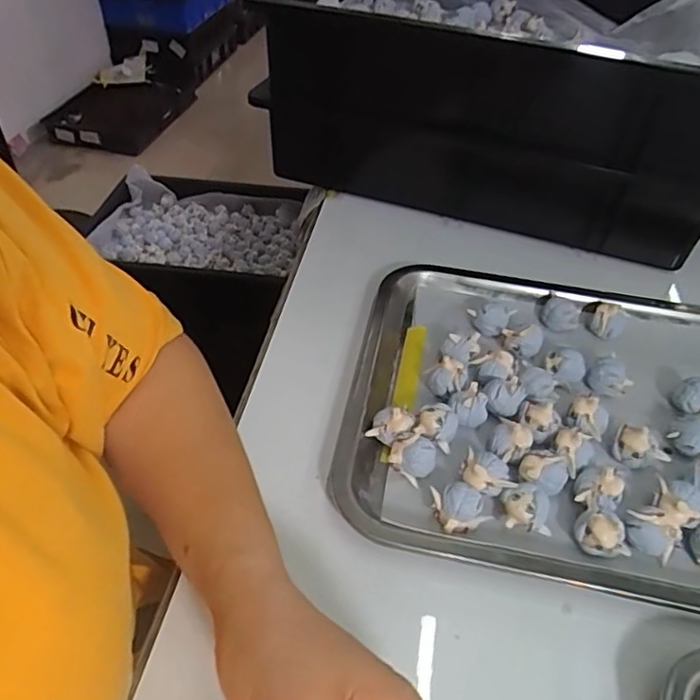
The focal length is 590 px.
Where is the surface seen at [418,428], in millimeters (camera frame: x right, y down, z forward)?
(44, 51, 388)

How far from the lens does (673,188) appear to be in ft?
1.74

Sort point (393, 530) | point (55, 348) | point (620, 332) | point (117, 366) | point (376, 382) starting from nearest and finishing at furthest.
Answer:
point (55, 348), point (117, 366), point (393, 530), point (376, 382), point (620, 332)

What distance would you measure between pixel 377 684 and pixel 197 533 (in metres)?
0.11

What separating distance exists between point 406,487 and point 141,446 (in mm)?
166

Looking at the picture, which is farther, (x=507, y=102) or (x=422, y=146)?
(x=422, y=146)

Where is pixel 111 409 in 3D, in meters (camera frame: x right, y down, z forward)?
(-0.127, 0.031, 0.309)

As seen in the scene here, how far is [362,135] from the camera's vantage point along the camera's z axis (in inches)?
23.73

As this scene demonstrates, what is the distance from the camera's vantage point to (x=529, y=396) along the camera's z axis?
416mm

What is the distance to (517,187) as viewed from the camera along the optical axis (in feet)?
1.98

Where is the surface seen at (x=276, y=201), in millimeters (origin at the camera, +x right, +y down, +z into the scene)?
(-144, -288, 1146)

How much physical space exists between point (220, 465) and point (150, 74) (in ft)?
9.00

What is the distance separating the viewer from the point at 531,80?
47.4 centimetres

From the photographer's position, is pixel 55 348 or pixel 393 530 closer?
pixel 55 348

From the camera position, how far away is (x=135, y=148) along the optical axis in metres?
2.31

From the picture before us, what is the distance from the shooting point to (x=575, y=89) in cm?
47.0

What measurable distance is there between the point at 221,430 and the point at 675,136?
1.362 feet

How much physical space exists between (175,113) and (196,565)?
259.1cm

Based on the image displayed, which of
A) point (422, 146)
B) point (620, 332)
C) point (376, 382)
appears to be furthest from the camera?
point (422, 146)

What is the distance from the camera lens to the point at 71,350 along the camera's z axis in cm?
24.7

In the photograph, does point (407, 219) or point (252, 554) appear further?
point (407, 219)

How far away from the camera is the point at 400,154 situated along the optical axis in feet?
1.99

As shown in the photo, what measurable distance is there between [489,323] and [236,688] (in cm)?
33.0
